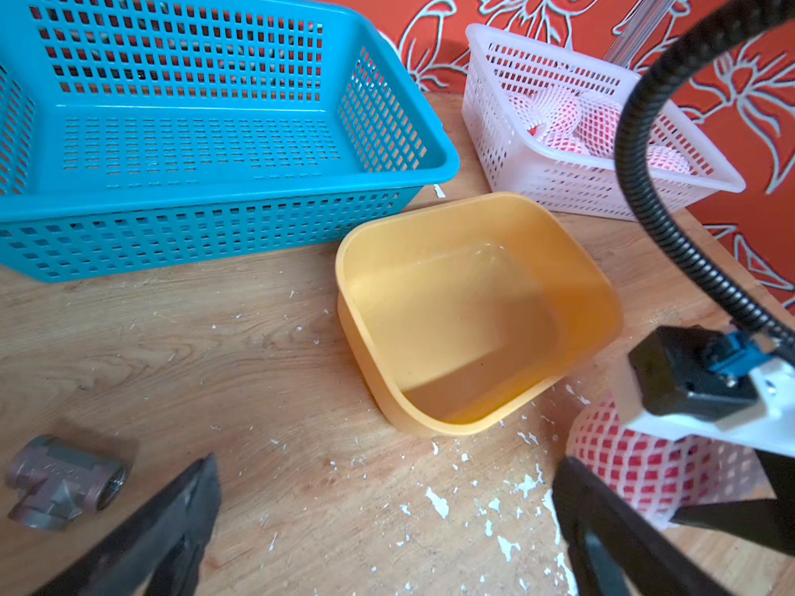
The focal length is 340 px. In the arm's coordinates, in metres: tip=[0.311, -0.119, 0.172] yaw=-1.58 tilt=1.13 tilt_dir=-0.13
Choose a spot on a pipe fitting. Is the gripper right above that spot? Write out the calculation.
Pipe fitting: at (61, 482)
Where the gripper would land: (322, 520)
Offset right in the picture ~ -0.137 m
Offset up in the picture ~ 0.012 m
Picture right, in the arm's axes = (cos(yaw), sin(yaw)) = (cos(-1.58), sin(-1.58)) = (-0.009, -1.000)
Picture up, in the arm's axes = (-sin(yaw), cos(yaw)) = (1.000, -0.009)
Move = offset right * picture right + offset up * picture up = -0.137 * (-0.009, -1.000) + 0.012 * (1.000, -0.009) = (0.013, 0.137) m
Goal = tip + move = (0.311, -0.119) + (0.013, 0.137) = (0.324, 0.018) m
Distance to move = sqrt(0.013**2 + 0.137**2) = 0.138 m
Lined up (within 0.02 m)? 0.138 >= 0.02, so no
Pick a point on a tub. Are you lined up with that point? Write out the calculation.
Tub: at (425, 422)
Where the gripper would land: (322, 520)
Offset right in the picture ~ 0.048 m
Offset up in the picture ~ 0.042 m
Picture right, in the arm's axes = (cos(yaw), sin(yaw)) = (cos(-1.58), sin(-1.58)) = (-0.009, -1.000)
Picture up, in the arm's axes = (-sin(yaw), cos(yaw)) = (1.000, -0.009)
Move = offset right * picture right + offset up * picture up = 0.048 * (-0.009, -1.000) + 0.042 * (1.000, -0.009) = (0.042, -0.048) m
Goal = tip + move = (0.311, -0.119) + (0.042, -0.048) = (0.353, -0.167) m
Distance to move = sqrt(0.042**2 + (-0.048)**2) = 0.064 m
Lined up (within 0.02 m)? 0.064 >= 0.02, so no
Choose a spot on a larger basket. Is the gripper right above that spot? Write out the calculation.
Larger basket: at (157, 250)
Where the gripper would land: (322, 520)
Offset right in the picture ~ -0.139 m
Offset up in the picture ~ 0.147 m
Picture right, in the arm's axes = (cos(yaw), sin(yaw)) = (cos(-1.58), sin(-1.58)) = (-0.009, -1.000)
Picture up, in the arm's axes = (-sin(yaw), cos(yaw)) = (1.000, -0.009)
Move = offset right * picture right + offset up * picture up = -0.139 * (-0.009, -1.000) + 0.147 * (1.000, -0.009) = (0.148, 0.138) m
Goal = tip + move = (0.311, -0.119) + (0.148, 0.138) = (0.459, 0.019) m
Distance to move = sqrt(0.148**2 + 0.138**2) = 0.202 m
Lined up (within 0.02 m)? 0.202 >= 0.02, so no
